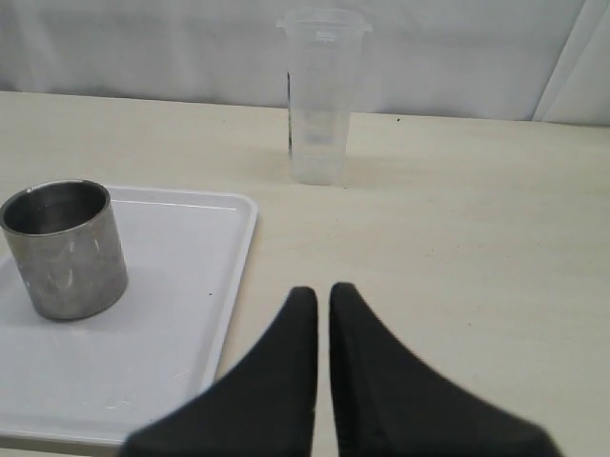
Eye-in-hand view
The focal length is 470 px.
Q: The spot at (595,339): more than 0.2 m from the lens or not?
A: yes
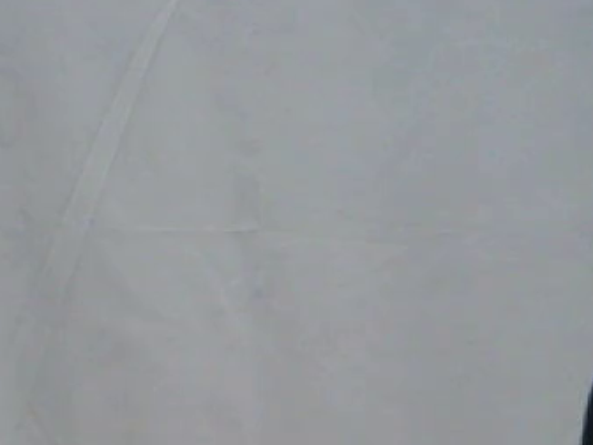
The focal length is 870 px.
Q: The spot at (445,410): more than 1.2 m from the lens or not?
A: no
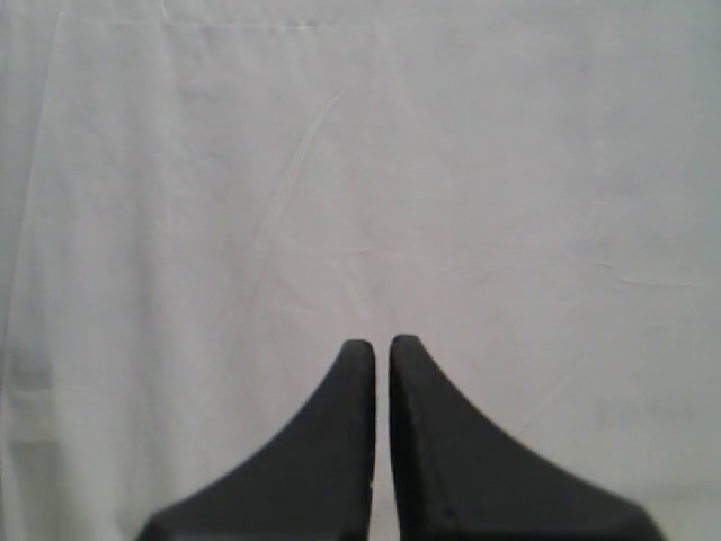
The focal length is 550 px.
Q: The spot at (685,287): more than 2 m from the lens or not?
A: no
